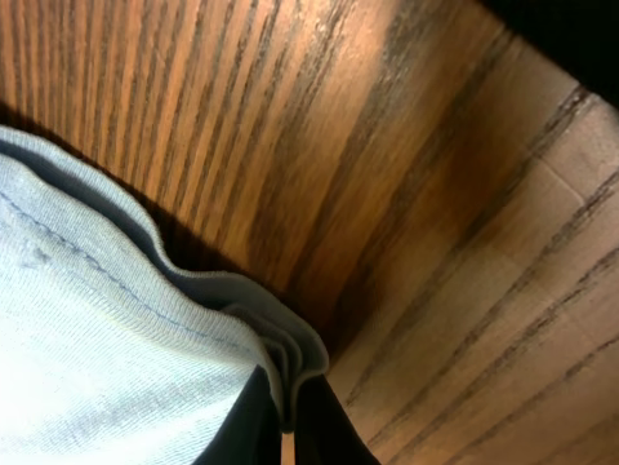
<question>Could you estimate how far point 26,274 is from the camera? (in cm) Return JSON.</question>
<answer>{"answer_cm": 8.9}</answer>
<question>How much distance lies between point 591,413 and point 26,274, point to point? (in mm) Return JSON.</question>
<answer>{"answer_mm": 119}</answer>
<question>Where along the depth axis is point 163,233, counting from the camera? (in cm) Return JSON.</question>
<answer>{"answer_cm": 8.2}</answer>
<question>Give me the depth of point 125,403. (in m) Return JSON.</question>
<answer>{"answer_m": 0.110}</answer>
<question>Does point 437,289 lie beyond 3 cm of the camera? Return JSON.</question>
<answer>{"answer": true}</answer>
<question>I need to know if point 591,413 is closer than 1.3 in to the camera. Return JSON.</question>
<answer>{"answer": false}</answer>
